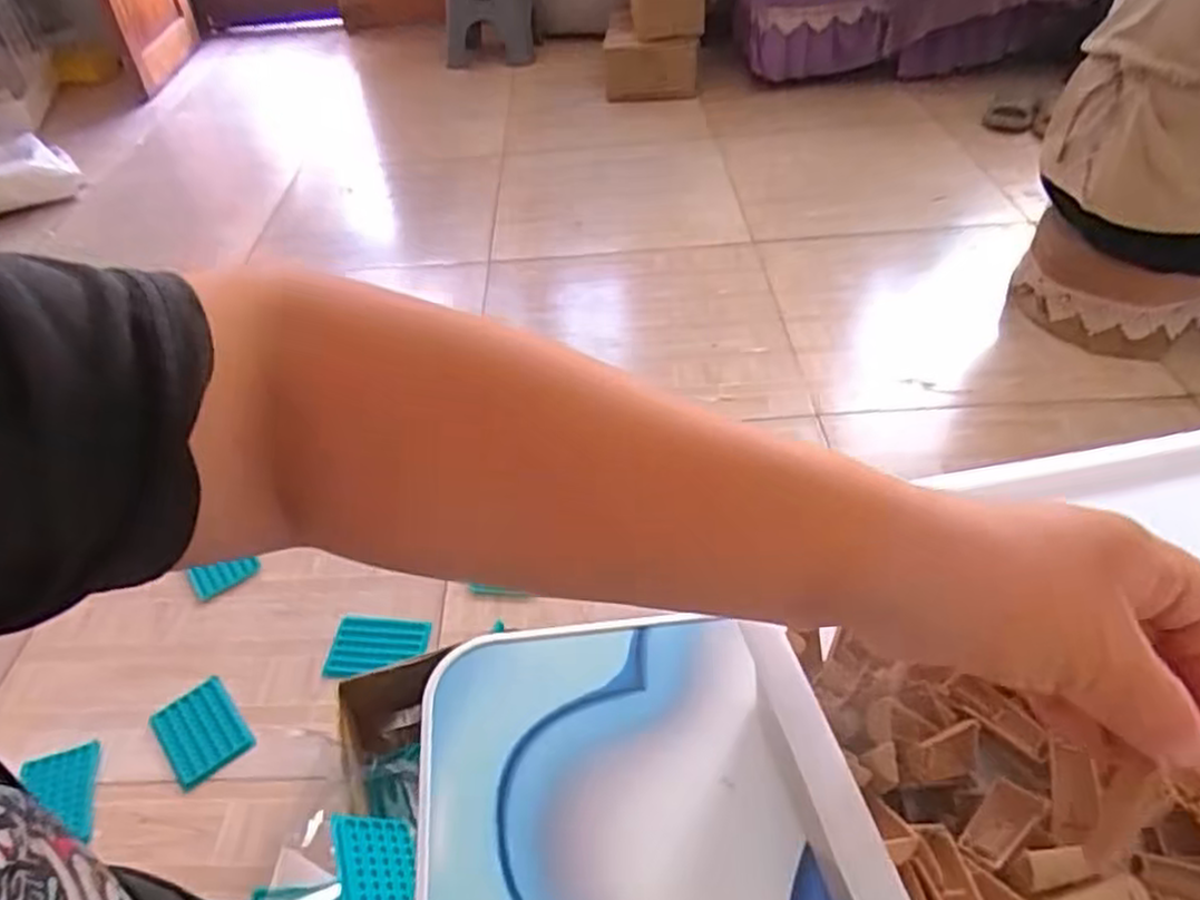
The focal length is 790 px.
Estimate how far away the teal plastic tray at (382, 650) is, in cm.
109.0
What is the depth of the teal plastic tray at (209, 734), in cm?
100.1
